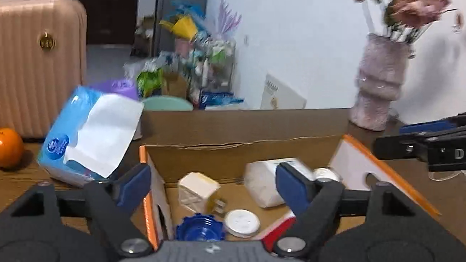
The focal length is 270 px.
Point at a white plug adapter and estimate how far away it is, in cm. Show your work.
Location: (199, 190)
Edge pixels: (177, 191), (218, 194)
Span in pixels = sqrt((218 - 177)^2 + (194 - 191)^2) = 41 px
Actual span ≈ 5.0 cm
Distance = focal length * actual span / span in pixels = 270 * 5.0 / 41 = 32.9 cm
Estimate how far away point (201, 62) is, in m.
2.172
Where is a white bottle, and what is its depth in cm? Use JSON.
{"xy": [266, 181], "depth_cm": 33.1}
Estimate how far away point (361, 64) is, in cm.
61.5
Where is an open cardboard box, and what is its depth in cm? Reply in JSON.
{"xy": [237, 153], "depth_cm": 36.1}
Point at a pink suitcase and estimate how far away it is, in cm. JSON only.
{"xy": [8, 63], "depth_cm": 32.1}
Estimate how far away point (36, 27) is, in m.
0.322
